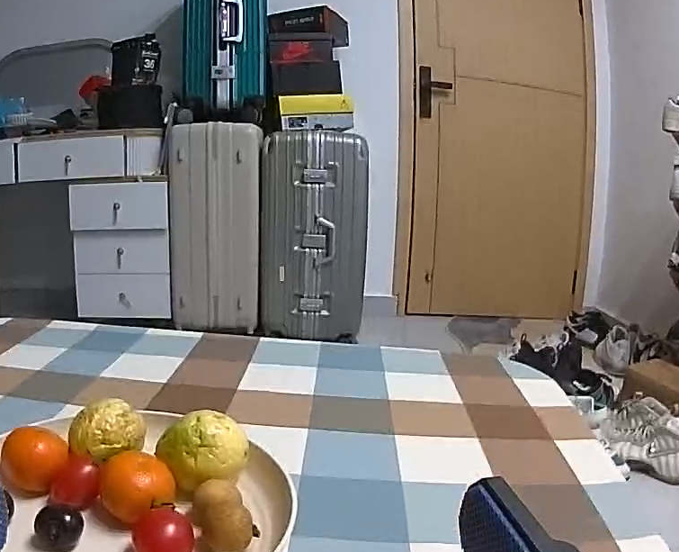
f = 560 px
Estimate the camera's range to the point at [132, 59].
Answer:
I'd say 1.68 m.
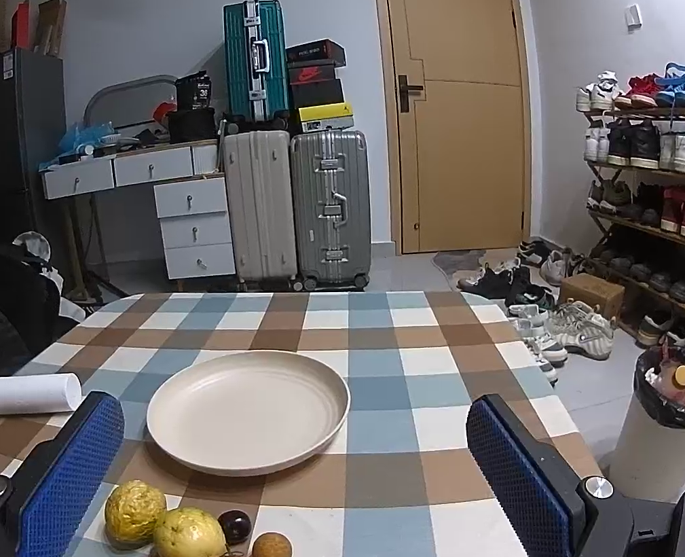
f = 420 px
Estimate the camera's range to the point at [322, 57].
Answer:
I'd say 1.84 m.
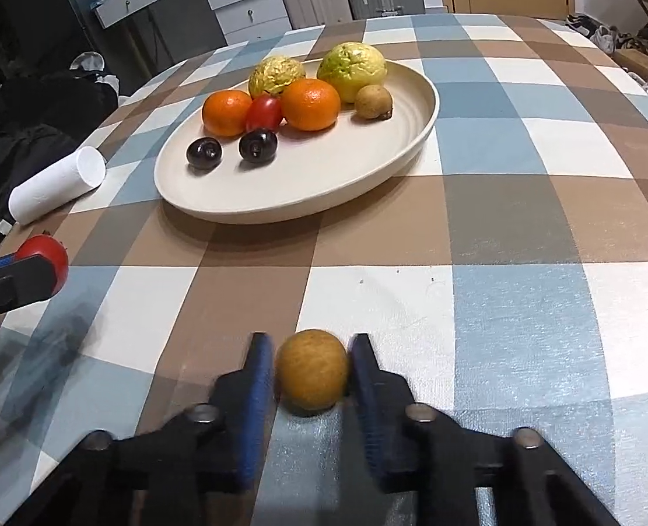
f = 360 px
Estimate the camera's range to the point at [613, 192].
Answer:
I'd say 0.15 m.
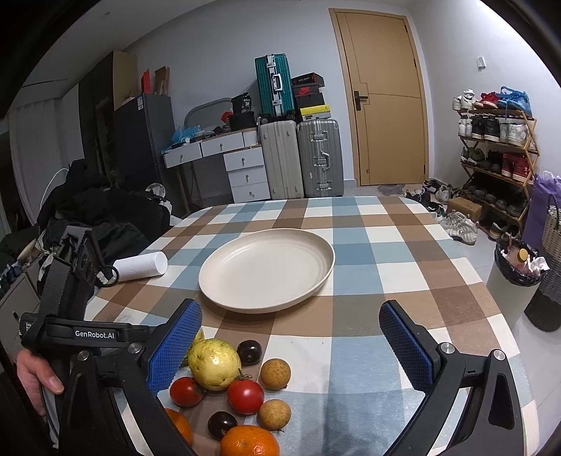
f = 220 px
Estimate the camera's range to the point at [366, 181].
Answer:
I'd say 2.21 m.
